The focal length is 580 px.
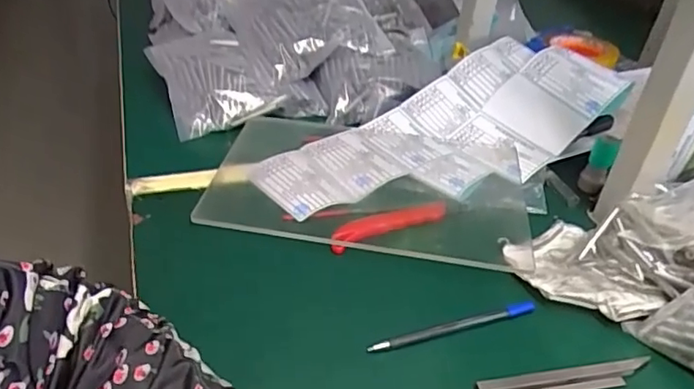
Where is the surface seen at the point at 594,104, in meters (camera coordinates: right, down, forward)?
(0.286, -0.106, 0.706)

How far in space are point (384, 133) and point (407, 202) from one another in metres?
0.12

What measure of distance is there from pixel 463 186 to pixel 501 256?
0.320 ft

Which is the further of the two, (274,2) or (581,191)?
(274,2)

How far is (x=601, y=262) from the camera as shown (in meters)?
0.53

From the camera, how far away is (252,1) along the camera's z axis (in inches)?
31.38

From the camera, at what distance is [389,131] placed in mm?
680

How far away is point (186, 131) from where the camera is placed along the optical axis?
669 millimetres

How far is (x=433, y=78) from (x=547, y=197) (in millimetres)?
200

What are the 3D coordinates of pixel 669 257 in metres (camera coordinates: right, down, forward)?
(0.264, 0.051, 0.511)

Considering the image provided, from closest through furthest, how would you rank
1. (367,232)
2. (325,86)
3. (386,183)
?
(367,232)
(386,183)
(325,86)

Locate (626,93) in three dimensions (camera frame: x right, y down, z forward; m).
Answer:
(0.337, -0.124, 0.742)

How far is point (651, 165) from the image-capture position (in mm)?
534

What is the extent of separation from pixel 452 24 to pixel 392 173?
30.6 centimetres

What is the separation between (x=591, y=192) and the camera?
63.2 centimetres

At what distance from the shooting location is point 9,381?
0.25 metres

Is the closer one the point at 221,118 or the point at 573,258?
the point at 573,258

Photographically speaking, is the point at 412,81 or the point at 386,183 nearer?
the point at 386,183

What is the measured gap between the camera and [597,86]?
718 mm

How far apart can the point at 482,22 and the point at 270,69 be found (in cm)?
28.3

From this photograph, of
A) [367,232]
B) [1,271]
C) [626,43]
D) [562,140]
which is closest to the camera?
[1,271]

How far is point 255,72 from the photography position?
72.3 cm

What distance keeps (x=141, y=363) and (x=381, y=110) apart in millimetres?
488
